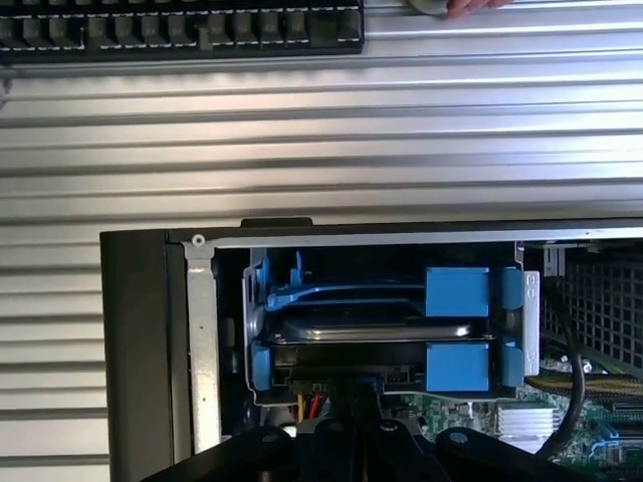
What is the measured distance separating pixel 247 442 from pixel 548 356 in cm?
28.0

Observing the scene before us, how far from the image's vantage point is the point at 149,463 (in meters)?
0.15

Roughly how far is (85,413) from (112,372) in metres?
0.23

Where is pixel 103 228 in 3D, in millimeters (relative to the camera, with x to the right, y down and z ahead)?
(-181, -14, 329)

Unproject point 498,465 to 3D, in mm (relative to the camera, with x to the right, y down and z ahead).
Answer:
(39, 49, 87)

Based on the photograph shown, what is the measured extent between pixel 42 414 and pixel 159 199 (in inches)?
8.22

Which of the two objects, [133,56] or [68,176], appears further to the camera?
[68,176]

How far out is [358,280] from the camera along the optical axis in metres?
0.19

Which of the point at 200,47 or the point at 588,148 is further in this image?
the point at 588,148

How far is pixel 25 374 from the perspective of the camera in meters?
0.33

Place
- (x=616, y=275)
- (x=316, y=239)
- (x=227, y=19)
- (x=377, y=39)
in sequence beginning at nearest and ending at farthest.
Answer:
(x=316, y=239) < (x=616, y=275) < (x=227, y=19) < (x=377, y=39)

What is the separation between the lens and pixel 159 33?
11.31 inches

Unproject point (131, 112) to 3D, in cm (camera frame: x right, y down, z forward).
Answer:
(-15.7, -11.0, 32.5)

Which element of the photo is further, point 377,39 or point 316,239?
point 377,39

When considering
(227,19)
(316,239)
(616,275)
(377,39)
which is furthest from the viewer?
(377,39)

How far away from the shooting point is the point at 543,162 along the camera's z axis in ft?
1.06

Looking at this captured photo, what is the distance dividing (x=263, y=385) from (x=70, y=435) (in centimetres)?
27.4

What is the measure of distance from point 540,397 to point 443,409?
7.5 centimetres

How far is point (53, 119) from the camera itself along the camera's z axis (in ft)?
1.06

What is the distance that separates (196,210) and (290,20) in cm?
16.3

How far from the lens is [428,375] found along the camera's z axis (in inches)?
6.53

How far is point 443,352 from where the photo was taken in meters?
0.17

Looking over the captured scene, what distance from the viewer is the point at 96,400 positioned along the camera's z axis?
1.088ft
